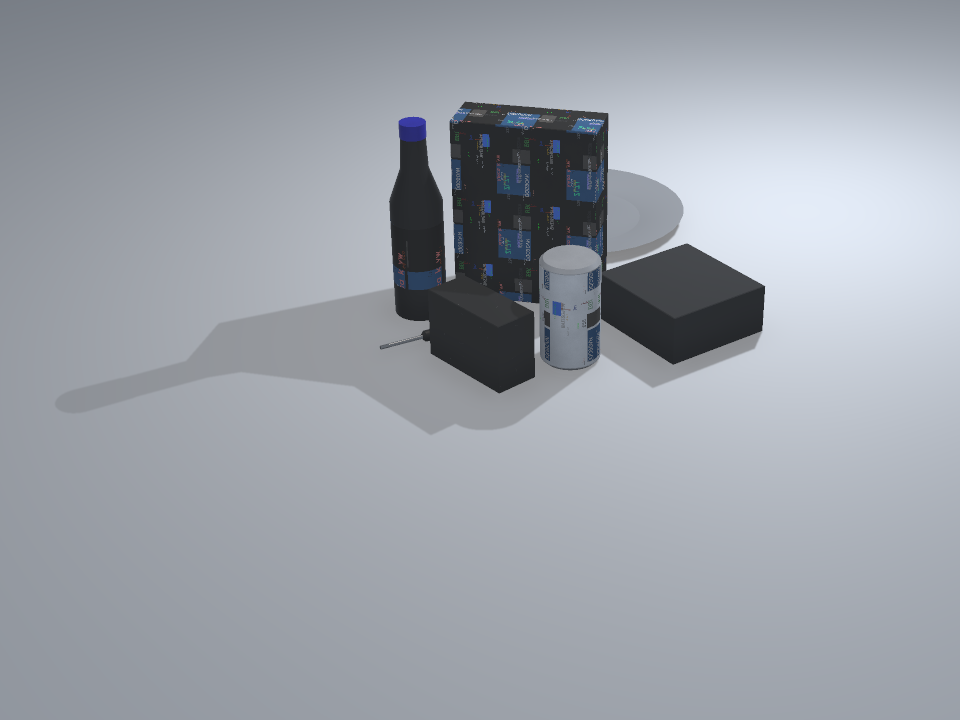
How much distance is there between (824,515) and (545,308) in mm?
390

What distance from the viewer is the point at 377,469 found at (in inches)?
65.63

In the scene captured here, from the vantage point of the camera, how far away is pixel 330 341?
189.5 centimetres

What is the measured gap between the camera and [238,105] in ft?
8.308

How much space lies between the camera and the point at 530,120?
6.133 ft

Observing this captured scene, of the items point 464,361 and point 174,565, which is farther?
point 464,361

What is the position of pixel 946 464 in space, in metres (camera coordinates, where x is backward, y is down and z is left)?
(-1.648, 0.102, -0.455)

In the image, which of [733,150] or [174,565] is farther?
[733,150]

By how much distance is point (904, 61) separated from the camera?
261.9 cm

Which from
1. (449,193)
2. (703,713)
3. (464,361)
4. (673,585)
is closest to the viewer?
(703,713)

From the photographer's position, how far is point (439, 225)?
188.6 cm

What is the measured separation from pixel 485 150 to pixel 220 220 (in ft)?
1.500

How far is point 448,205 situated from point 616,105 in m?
0.416

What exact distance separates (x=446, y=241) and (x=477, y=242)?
0.173 m

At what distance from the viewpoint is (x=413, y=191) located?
1858 mm

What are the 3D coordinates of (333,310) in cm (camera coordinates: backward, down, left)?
(-195.8, -5.7, 17.0)

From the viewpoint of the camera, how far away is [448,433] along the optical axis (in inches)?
67.76

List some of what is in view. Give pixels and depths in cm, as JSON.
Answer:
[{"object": "box", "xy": [525, 191], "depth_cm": 189.2}, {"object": "can", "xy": [570, 307], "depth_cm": 178.2}]
